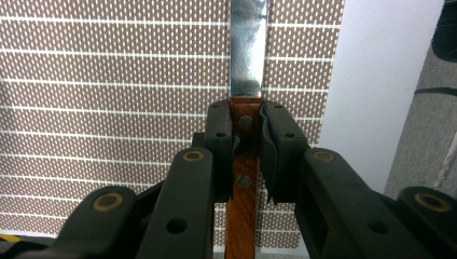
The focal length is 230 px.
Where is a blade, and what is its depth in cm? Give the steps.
Position in the image: (241, 70)
Edge pixels: (231, 48), (264, 48)
Size in pixels = 264 - 231 = 33 px
Actual size ≈ 1.4 cm
Depth = focal length · actual size / size in pixels = 230 · 1.4 / 33 = 9.8 cm
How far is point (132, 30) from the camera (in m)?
0.10
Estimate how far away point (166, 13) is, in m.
0.09
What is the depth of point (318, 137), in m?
0.11
